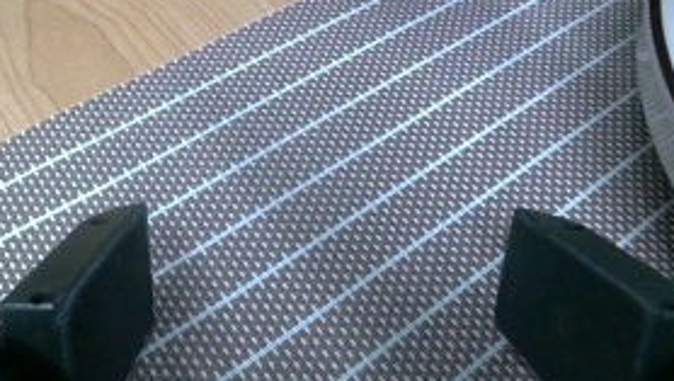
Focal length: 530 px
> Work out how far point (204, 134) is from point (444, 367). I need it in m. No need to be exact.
approx. 0.07 meters
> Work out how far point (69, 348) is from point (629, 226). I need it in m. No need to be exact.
approx. 0.12 meters
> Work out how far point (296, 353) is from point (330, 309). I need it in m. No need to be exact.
approx. 0.01 meters
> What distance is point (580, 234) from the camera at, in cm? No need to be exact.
approx. 8 centimeters
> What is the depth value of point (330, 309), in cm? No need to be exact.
approx. 10 centimeters
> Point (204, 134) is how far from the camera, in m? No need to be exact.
approx. 0.12 meters
